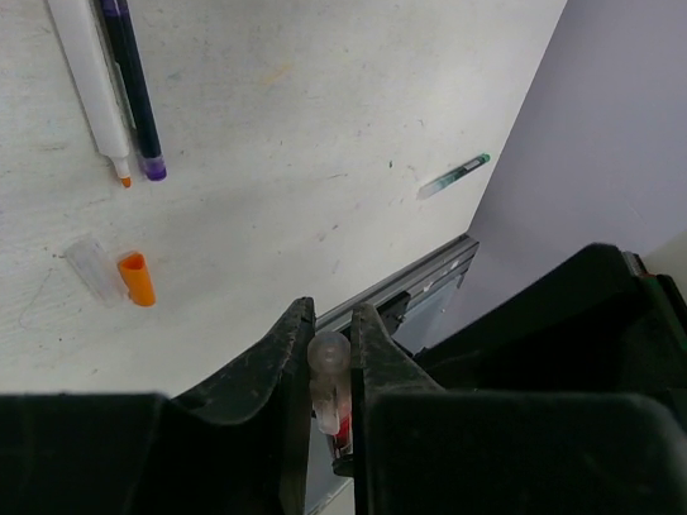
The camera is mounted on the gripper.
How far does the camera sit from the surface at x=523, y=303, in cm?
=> Approximately 18.3 centimetres.
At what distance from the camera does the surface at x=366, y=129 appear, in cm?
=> Approximately 36.8 centimetres.
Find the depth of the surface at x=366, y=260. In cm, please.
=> Approximately 49.1 centimetres.
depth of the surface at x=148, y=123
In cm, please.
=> Approximately 21.7 centimetres.
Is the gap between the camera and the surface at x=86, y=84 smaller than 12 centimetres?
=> Nope.
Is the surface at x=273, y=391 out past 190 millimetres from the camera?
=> Nope.
